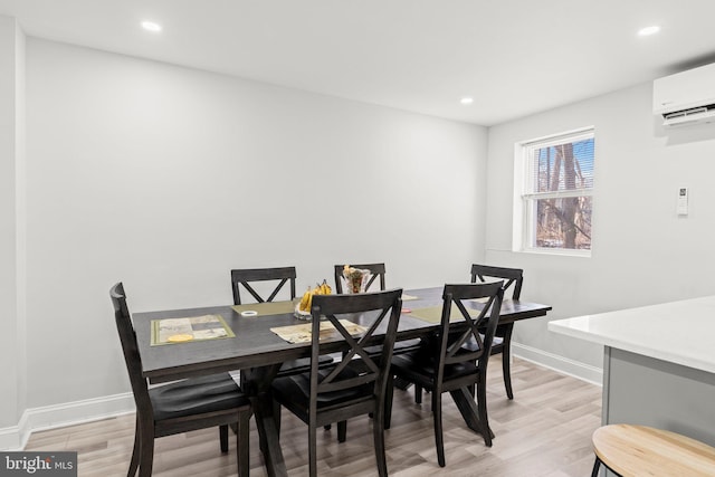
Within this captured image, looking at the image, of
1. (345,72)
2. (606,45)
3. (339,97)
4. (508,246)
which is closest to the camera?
(606,45)

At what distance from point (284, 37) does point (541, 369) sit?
364cm

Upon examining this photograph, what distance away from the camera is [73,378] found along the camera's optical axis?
2891mm

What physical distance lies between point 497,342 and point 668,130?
6.78ft

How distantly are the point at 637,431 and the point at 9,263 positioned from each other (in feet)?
10.4

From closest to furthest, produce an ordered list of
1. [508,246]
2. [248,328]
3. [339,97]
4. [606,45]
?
[248,328] < [606,45] < [339,97] < [508,246]

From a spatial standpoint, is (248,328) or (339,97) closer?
(248,328)

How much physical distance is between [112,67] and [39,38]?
1.38 ft

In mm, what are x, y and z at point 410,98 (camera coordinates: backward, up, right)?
(-3912, 1288, 489)

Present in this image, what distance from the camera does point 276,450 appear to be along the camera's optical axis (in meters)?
2.19

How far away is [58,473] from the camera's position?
2205 mm

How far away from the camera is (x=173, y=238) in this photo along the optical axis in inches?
126

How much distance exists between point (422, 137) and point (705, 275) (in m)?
2.64

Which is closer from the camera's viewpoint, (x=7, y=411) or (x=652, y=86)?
(x=7, y=411)

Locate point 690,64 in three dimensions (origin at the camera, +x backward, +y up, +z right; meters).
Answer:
(-3.00, 1.23, 2.36)

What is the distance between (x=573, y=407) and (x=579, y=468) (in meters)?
0.92

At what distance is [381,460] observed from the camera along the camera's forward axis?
2162mm

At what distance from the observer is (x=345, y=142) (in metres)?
3.96

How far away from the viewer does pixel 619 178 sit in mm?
3576

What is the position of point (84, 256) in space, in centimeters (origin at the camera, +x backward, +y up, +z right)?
(-290, -12, -187)

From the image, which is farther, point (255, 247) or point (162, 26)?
point (255, 247)

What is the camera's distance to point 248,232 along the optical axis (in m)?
3.49

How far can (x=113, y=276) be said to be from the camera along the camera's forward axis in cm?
299
